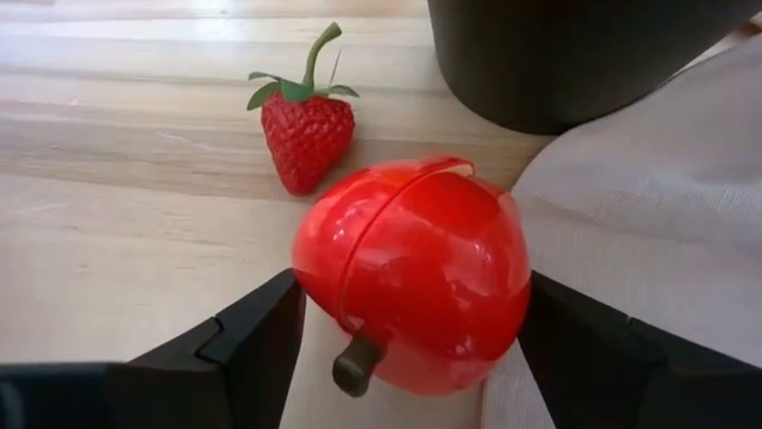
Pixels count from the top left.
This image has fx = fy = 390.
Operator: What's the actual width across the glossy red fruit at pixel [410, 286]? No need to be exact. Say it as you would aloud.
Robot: Five centimetres.
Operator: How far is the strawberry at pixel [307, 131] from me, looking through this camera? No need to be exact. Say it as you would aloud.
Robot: Thirteen centimetres.
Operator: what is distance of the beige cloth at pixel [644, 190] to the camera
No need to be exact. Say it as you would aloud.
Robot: Twelve centimetres.
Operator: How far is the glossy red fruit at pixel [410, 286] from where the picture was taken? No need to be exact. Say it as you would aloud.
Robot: Eight centimetres.
